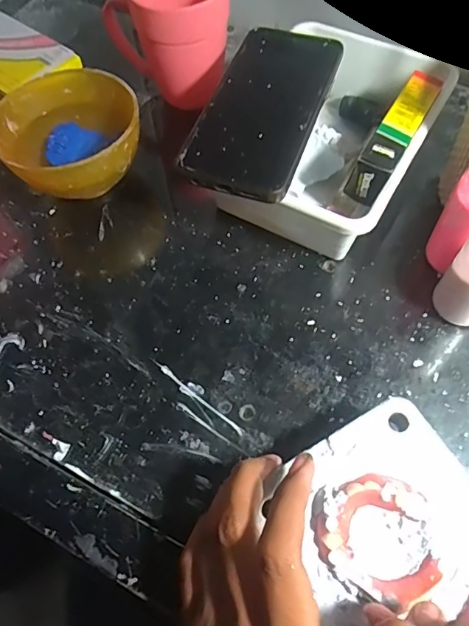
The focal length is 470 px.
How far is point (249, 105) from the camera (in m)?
0.335
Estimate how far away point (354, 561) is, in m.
0.225
